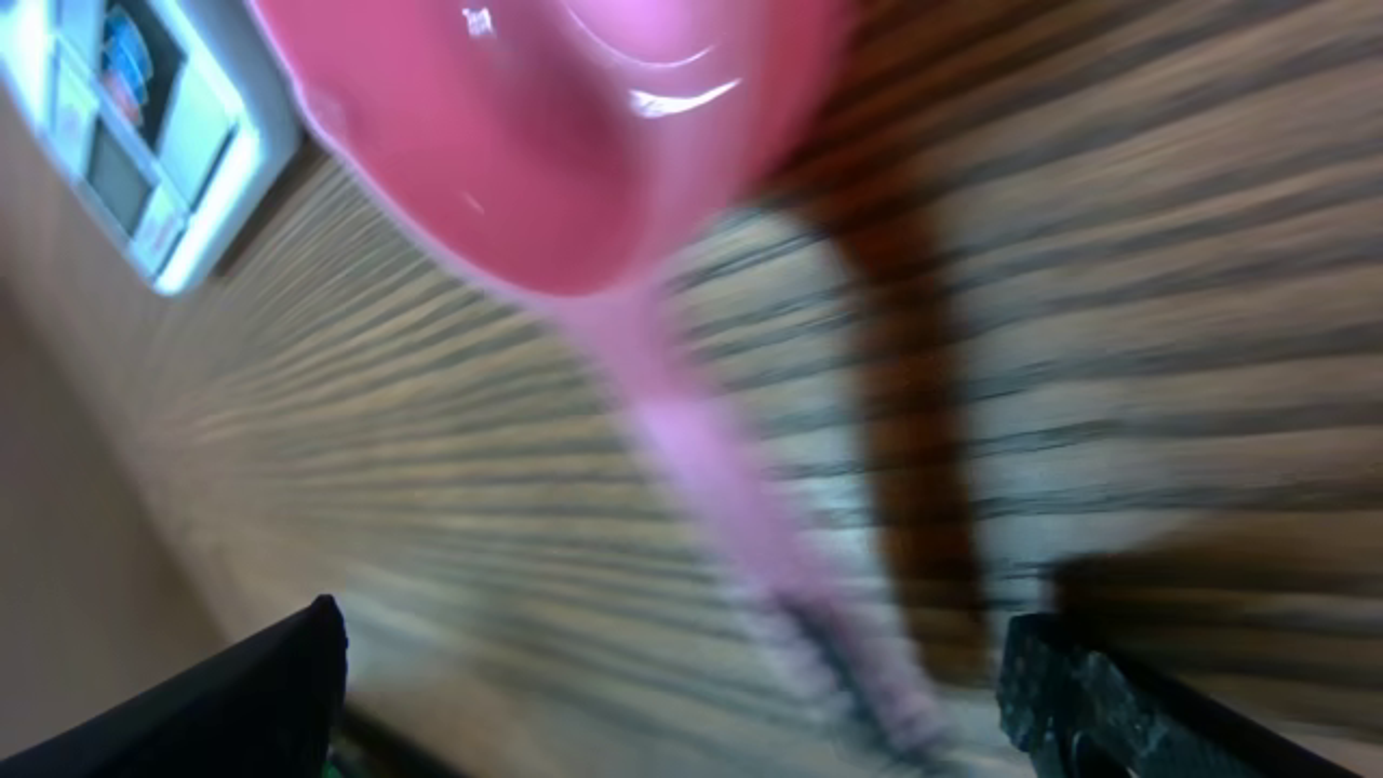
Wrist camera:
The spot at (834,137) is 0 mm above the table.
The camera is 81 mm above the table.
